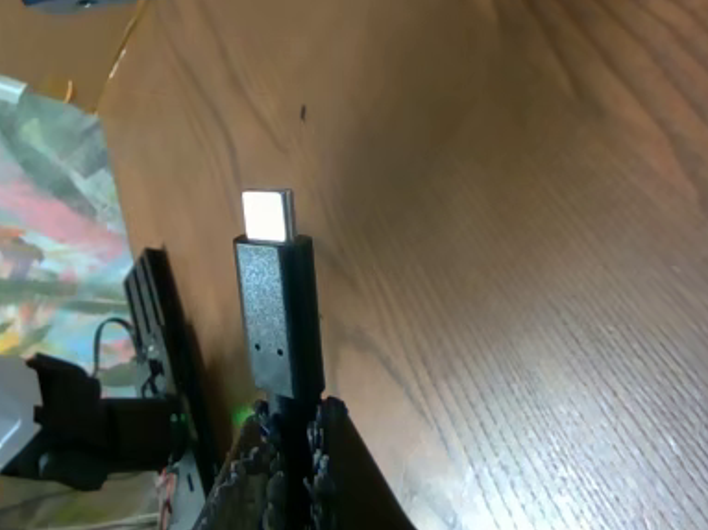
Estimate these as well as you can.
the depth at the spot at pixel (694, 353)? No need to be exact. 11 in
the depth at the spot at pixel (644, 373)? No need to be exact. 11 in
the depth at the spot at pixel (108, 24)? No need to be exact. 31 in
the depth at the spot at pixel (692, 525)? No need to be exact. 11 in
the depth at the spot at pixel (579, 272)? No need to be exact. 12 in
